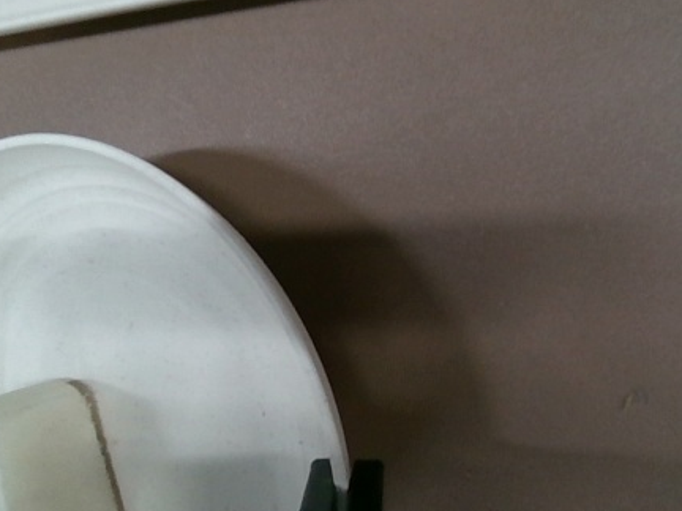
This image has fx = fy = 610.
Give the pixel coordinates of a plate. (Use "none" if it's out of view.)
194,317

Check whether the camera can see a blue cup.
no

